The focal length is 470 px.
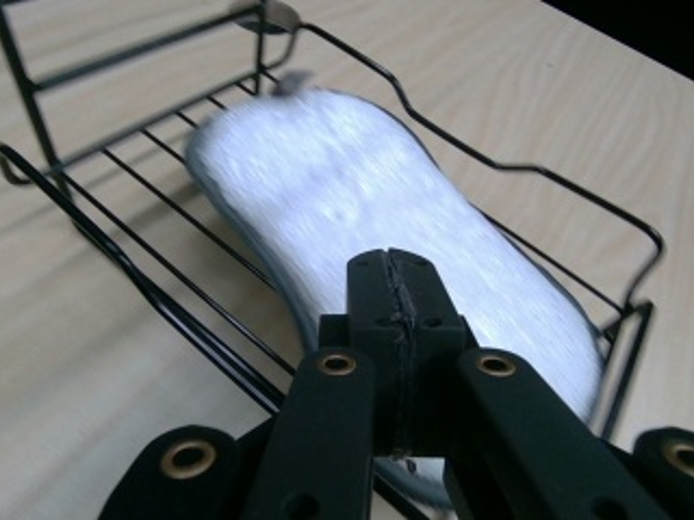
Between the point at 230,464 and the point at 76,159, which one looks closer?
the point at 230,464

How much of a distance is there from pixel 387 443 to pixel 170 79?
9.64 inches

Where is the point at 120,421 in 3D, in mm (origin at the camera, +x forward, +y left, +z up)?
(153, 74, -53)

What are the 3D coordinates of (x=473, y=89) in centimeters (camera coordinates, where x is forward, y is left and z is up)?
(32.4, -8.7, 11.7)

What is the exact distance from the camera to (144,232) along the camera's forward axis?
19.7 centimetres

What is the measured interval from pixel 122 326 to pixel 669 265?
276mm

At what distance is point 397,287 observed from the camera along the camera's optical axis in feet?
0.308

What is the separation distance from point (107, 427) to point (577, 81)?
387 mm

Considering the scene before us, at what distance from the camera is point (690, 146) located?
1.129ft

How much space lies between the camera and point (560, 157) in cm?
29.9

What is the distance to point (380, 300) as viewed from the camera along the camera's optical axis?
0.088 m

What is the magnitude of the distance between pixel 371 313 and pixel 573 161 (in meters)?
0.268

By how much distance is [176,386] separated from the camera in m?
0.163

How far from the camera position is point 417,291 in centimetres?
9.0

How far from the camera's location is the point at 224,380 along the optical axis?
168 millimetres

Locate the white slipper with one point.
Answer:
[374, 228]

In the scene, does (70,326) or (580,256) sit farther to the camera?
(580,256)

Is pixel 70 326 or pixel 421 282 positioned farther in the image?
pixel 70 326
